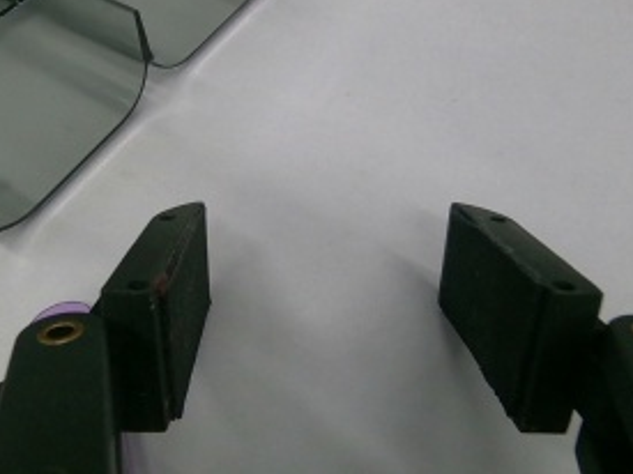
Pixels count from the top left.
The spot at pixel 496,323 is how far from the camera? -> roughly 76 millimetres
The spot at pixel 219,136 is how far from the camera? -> roughly 127 millimetres
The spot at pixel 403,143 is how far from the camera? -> roughly 130 millimetres
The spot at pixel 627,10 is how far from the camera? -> roughly 160 millimetres
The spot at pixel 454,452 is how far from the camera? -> roughly 95 millimetres
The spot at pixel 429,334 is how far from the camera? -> roughly 106 millimetres
